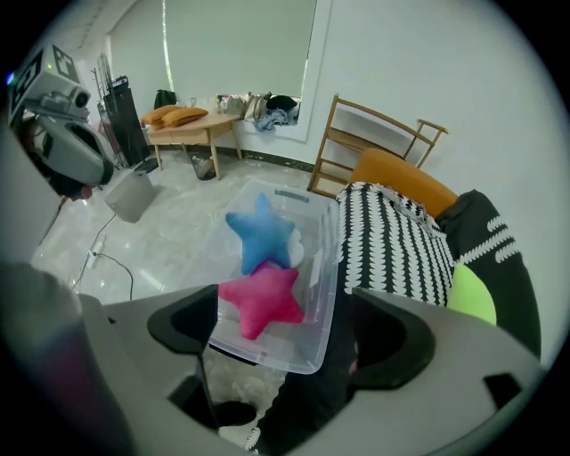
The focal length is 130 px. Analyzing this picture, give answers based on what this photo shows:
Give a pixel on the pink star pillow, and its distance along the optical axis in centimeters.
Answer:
(261, 299), 40.5 centimeters

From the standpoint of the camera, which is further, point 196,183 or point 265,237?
point 196,183

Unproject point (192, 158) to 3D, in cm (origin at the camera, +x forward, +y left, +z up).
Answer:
(103.9, 79.6, 59.7)

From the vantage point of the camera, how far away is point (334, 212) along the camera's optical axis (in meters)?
0.589

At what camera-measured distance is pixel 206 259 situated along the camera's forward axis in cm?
43.5

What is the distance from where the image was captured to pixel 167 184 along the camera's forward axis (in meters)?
1.057

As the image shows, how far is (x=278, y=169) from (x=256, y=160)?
0.294 m

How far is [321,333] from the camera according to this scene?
28.2 centimetres

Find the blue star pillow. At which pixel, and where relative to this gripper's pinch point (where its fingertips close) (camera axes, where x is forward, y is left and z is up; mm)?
(263, 234), offset (407, 58, 10)

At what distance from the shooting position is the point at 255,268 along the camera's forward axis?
51.0 centimetres

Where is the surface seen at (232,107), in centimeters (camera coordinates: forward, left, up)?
(102.3, 46.3, 112.0)

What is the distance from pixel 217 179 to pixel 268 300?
1105 millimetres

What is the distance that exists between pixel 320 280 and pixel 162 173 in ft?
5.955

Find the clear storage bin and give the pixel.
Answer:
(306, 356)

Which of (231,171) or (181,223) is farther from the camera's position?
(231,171)

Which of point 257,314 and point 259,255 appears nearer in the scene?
point 257,314

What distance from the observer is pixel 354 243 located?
37.7cm

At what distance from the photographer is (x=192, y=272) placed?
14.56 inches

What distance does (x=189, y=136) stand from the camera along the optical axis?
0.836m

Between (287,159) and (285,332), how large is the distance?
1.350 metres
